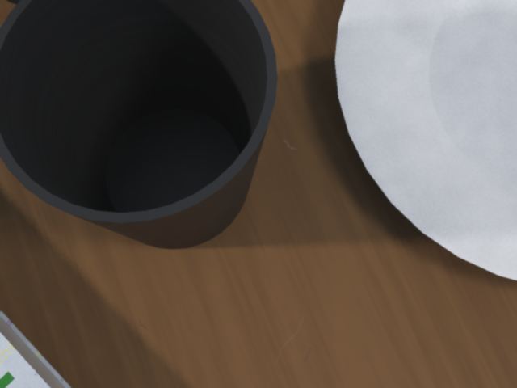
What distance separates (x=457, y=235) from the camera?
0.316 m

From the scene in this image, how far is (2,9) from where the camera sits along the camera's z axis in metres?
0.371

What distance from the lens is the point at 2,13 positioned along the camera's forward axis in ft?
1.215

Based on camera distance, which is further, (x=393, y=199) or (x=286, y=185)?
(x=286, y=185)

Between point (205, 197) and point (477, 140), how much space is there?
146 millimetres

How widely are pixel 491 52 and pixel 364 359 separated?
13.7cm

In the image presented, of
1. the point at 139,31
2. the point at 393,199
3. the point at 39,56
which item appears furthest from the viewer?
the point at 393,199

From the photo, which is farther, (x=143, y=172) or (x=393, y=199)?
(x=143, y=172)

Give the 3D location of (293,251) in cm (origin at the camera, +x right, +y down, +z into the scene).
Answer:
(1.4, 2.3, 33.6)

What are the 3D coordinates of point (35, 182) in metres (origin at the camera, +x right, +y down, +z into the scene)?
(-0.065, -0.003, 0.245)

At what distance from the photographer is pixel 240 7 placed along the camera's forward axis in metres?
0.259

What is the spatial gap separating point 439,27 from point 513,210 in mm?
84

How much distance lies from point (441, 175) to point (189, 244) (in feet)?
0.336

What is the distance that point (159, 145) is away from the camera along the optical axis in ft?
1.136

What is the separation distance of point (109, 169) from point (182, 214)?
10.7 cm

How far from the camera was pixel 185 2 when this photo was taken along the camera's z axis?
28.0 cm

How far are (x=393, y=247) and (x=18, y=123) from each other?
15.3 centimetres

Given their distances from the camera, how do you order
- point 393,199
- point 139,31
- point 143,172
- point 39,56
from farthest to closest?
point 143,172
point 393,199
point 139,31
point 39,56

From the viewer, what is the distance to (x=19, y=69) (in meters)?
0.268

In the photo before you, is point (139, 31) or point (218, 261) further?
point (218, 261)

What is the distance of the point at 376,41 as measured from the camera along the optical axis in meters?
0.344

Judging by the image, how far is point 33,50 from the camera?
0.272m

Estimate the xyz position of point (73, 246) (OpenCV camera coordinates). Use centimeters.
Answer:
(-7.5, 2.1, 34.1)
